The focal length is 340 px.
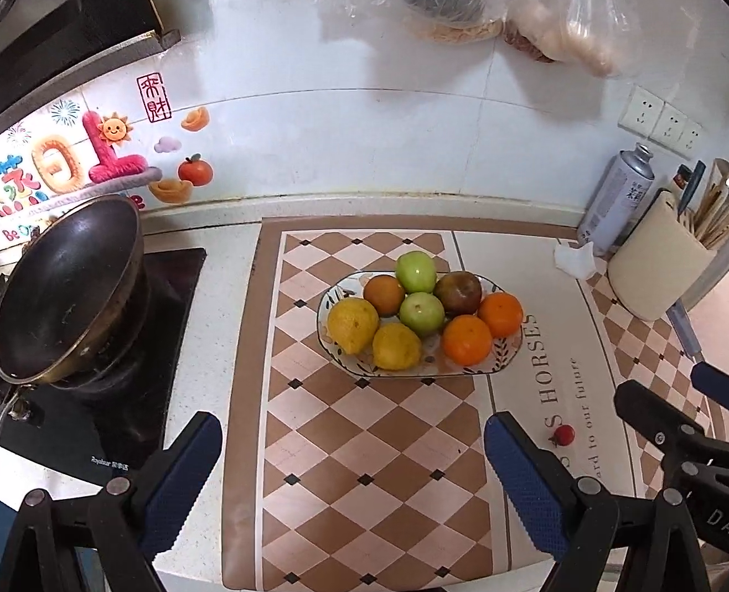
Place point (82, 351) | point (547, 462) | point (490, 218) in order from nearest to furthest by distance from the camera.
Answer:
point (547, 462)
point (82, 351)
point (490, 218)

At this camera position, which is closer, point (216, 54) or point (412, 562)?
point (412, 562)

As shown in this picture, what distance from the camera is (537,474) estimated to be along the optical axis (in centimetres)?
7.2

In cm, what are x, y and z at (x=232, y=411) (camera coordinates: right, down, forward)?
(-16.1, 14.0, 37.6)

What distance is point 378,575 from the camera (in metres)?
0.27

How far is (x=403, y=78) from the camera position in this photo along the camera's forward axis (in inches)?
15.21

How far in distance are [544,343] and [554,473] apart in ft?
1.42

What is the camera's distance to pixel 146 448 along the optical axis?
1.089 ft

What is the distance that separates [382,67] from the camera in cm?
37.2

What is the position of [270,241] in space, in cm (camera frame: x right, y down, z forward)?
(-15.4, -9.1, 54.1)

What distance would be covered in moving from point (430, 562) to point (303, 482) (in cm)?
17.3

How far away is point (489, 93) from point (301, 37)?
265mm

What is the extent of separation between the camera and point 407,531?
30.4cm

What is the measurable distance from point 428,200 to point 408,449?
39.8cm

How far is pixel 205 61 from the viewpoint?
0.33 meters

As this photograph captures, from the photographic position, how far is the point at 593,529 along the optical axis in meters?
0.05

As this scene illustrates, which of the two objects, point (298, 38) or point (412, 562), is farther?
point (298, 38)

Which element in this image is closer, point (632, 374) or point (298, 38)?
point (298, 38)

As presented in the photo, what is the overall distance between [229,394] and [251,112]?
1.265 ft

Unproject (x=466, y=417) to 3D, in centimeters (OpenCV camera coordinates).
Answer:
(12.6, 14.8, 38.4)

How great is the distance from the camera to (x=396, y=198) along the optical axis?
55.3cm

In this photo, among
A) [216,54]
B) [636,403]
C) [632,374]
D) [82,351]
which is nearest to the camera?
[636,403]

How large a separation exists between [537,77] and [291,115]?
1.179ft
